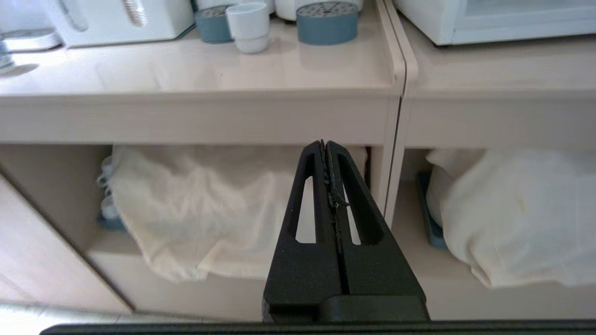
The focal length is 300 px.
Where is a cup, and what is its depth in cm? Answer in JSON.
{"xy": [247, 25], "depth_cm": 52.1}
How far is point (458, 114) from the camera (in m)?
0.421
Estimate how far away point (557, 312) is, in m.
0.726
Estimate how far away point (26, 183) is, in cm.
69.1
